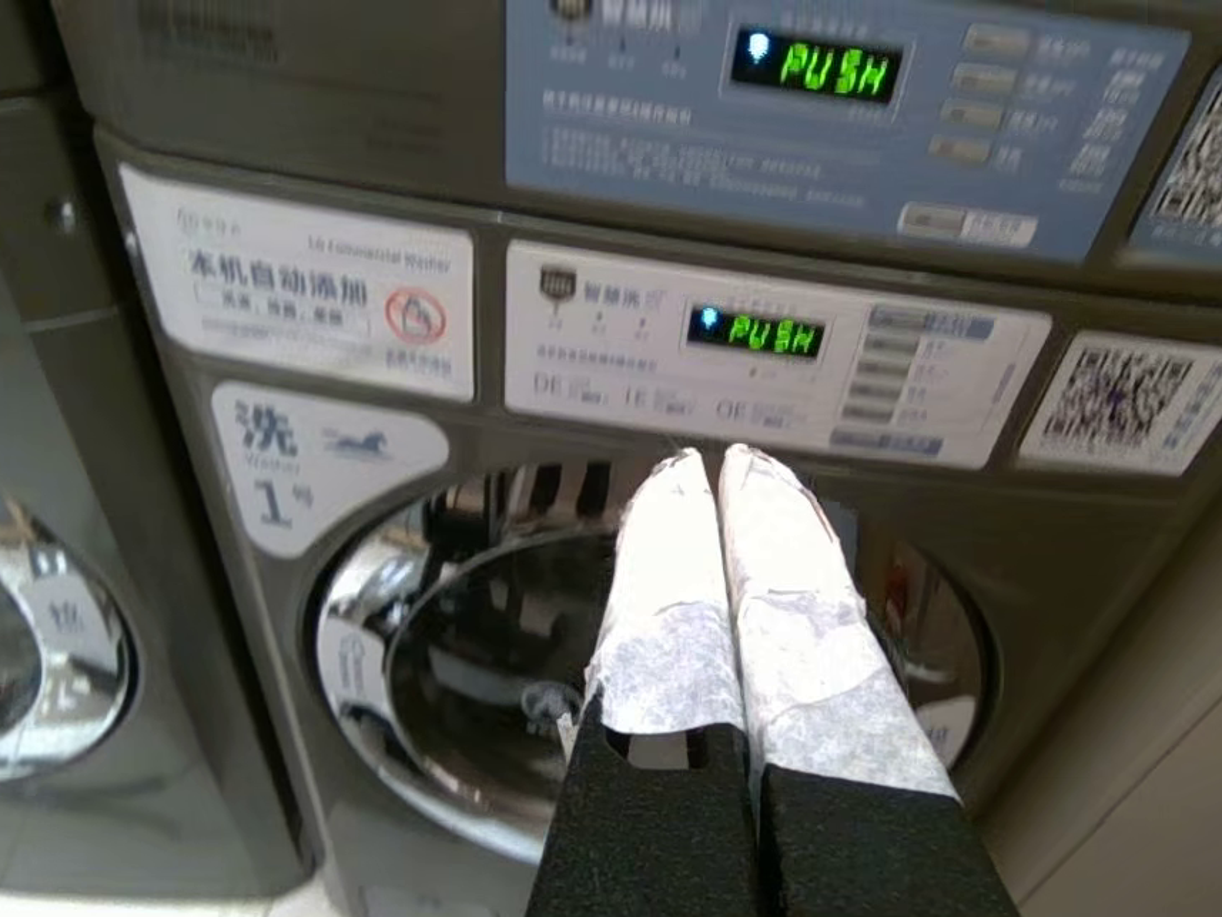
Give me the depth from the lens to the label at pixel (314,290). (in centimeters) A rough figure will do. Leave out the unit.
50

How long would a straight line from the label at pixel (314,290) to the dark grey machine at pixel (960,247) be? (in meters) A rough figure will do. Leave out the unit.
0.33

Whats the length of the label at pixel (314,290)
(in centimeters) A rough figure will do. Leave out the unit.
19

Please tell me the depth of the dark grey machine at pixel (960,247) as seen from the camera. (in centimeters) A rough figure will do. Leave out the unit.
45

